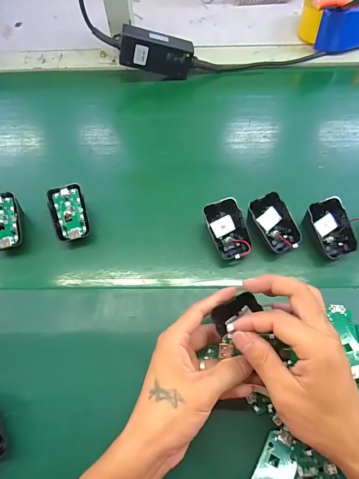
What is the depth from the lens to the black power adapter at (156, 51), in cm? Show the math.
Opposite edges: (120, 43), (192, 63)
Real size across the view ≈ 12.0 cm
Apparent size = √((192 - 120)² + (63 - 43)²) = 75 px
Focal length ≈ 310 px
Depth = focal length × real size / apparent size = 310 × 12.0 / 75 = 49.6 cm
